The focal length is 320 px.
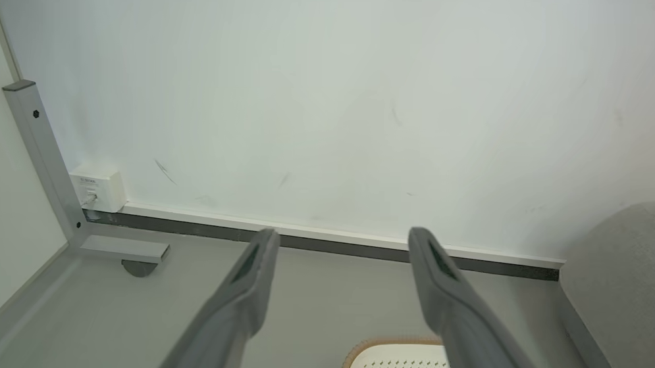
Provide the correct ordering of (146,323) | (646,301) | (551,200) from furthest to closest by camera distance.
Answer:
(551,200), (146,323), (646,301)

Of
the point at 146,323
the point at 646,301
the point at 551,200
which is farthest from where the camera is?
the point at 551,200

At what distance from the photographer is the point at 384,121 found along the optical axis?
63.6 centimetres

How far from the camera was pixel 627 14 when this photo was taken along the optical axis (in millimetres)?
516

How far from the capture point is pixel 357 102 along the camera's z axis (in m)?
0.623

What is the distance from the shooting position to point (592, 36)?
1.759ft

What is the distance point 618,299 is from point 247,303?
689 millimetres

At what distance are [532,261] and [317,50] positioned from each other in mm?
714

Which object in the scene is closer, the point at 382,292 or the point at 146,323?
the point at 146,323

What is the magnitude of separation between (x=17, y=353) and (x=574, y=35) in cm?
109.0

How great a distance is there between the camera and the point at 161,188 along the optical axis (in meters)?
0.752

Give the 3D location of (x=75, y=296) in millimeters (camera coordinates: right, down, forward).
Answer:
(-505, 224, 621)

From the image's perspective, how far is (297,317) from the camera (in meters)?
0.639

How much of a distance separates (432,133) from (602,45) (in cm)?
31.3

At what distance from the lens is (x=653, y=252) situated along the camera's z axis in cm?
47.5

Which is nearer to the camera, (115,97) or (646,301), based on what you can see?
(646,301)

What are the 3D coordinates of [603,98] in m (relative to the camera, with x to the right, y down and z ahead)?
(0.513, -0.160, 0.583)

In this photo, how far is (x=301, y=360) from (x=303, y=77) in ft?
1.709

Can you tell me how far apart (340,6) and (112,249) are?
62.8 cm

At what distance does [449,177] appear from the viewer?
0.689 meters

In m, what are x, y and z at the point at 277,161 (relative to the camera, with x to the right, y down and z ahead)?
(-0.107, -0.046, 0.697)

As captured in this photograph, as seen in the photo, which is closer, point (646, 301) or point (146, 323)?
point (646, 301)

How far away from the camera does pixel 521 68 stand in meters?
0.571
